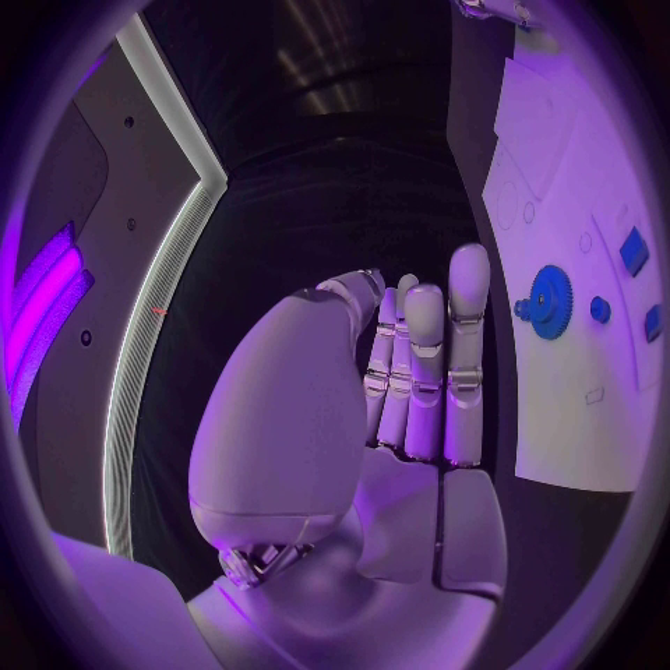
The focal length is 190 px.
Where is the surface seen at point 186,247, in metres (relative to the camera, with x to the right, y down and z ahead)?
(-1.137, -0.530, 1.104)

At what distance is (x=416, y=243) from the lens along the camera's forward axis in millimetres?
689

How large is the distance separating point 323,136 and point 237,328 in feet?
3.826

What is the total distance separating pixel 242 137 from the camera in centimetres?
110.3

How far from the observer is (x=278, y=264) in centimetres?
85.3

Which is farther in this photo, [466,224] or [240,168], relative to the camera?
[240,168]

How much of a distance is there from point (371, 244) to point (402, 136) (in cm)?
76.9

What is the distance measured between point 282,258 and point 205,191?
1.114m

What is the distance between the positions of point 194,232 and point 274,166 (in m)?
0.732

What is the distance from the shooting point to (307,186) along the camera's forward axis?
97.6 cm

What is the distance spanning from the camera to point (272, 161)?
47.66 inches

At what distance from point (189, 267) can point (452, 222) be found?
1.631 meters

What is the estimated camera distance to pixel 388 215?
760 millimetres

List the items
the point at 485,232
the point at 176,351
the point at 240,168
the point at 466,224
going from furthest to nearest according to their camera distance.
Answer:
the point at 240,168 → the point at 176,351 → the point at 466,224 → the point at 485,232

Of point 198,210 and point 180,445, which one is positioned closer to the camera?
point 180,445

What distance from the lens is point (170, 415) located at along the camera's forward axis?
78.9 centimetres

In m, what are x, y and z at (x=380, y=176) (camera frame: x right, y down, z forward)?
(0.217, -0.661, 0.845)

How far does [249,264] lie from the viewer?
0.915 metres

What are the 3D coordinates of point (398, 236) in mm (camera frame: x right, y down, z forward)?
(245, -326, 719)

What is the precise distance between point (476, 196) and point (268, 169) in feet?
4.710

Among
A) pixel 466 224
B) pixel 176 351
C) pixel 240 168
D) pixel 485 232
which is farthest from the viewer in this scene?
pixel 240 168

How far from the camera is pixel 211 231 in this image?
3.814 ft
